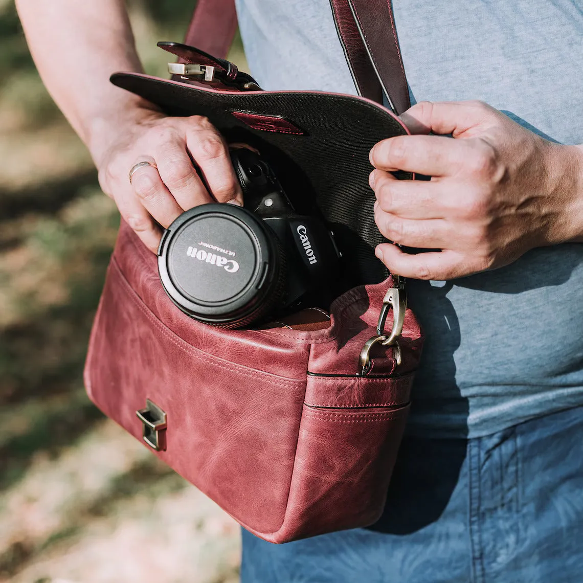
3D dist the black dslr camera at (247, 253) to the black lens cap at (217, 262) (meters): 0.021
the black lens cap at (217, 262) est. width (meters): 0.073
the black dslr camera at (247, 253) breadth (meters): 0.110
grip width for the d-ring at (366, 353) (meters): 0.027
